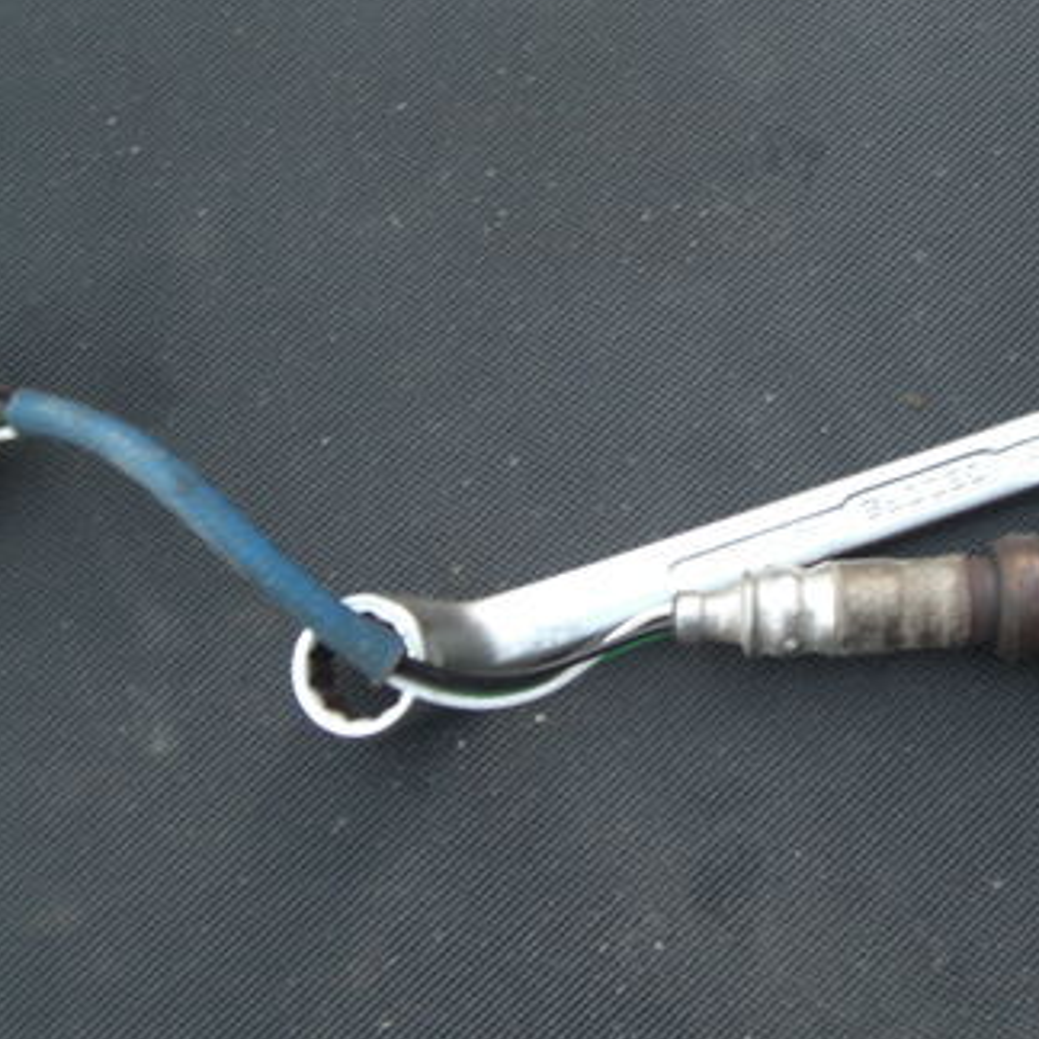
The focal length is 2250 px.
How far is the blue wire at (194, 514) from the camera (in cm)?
37.6
